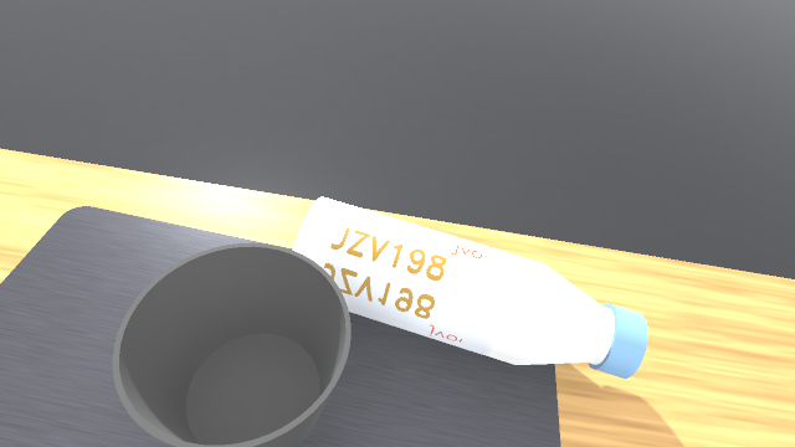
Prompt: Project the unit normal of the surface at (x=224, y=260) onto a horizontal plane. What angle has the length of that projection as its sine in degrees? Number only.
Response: 81

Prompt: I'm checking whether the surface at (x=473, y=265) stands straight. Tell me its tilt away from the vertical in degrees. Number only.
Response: 86

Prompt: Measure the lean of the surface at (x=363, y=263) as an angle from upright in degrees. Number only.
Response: 53

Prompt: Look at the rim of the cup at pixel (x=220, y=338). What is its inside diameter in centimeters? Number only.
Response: 6.9

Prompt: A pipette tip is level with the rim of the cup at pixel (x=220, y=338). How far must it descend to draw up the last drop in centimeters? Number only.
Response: 5.3

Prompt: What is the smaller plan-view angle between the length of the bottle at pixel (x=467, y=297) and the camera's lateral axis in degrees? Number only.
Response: 16

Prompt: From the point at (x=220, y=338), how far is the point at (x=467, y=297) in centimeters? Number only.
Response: 10.7

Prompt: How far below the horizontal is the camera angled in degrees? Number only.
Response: 49

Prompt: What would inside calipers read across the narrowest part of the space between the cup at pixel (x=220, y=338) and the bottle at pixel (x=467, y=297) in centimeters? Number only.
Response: 0.9

